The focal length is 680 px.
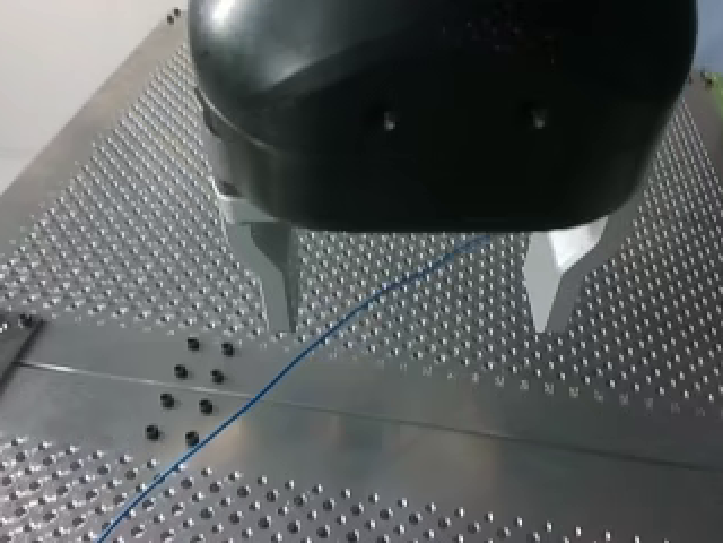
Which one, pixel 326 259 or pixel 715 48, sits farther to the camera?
pixel 715 48

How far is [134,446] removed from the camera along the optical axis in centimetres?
49.5

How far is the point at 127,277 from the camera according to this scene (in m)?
0.63

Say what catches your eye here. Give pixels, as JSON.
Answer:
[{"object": "blue cable", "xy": [328, 333]}]

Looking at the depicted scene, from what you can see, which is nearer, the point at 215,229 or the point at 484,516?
the point at 484,516

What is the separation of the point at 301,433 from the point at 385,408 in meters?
0.07

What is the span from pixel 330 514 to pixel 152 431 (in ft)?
0.48

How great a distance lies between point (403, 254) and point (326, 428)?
0.723ft

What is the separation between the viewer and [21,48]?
1715mm

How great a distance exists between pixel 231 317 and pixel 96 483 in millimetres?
179

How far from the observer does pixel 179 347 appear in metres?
0.57

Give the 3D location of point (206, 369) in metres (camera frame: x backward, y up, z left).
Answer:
(-0.552, -0.079, 0.125)

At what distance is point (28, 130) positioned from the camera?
1892mm

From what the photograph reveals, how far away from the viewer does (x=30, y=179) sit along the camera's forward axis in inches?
28.82

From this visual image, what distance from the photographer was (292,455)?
497 mm

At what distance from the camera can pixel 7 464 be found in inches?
18.85

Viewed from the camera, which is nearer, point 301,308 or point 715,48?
point 301,308

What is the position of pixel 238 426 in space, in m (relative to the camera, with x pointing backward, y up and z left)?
(-0.514, -0.117, 0.093)
